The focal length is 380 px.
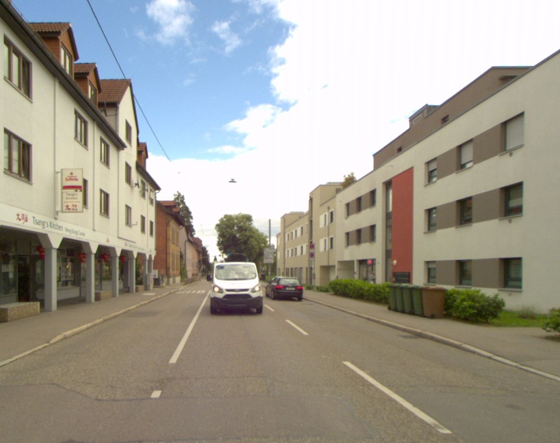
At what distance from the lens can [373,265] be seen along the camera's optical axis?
3197 cm

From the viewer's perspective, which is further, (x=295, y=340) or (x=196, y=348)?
(x=295, y=340)

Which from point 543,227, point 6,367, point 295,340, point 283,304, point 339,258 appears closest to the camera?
point 6,367

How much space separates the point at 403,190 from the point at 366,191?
6.58 m

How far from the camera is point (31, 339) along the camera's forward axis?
27.6 feet

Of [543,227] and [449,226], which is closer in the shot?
[543,227]

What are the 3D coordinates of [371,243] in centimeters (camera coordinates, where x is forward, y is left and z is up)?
(3222, -690, -197)

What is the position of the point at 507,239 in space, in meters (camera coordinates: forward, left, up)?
(17.86, -9.26, -0.91)

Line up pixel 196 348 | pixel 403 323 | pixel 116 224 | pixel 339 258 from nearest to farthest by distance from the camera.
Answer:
1. pixel 196 348
2. pixel 403 323
3. pixel 116 224
4. pixel 339 258

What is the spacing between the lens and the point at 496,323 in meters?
12.7

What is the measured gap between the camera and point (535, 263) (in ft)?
53.5

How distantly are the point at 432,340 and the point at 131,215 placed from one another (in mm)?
20909

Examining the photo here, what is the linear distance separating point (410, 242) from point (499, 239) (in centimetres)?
779

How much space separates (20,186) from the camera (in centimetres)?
1120

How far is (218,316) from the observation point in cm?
1381

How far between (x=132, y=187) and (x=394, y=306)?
18.4 metres

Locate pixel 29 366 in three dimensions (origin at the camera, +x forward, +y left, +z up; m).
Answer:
(6.25, 4.76, -2.70)

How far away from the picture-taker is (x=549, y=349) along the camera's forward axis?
8.96 m

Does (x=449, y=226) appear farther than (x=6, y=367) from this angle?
Yes

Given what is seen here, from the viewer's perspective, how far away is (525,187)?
17.1 m

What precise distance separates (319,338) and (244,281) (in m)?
5.16

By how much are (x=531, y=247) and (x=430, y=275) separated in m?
7.73

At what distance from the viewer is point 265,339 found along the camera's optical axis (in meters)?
9.23
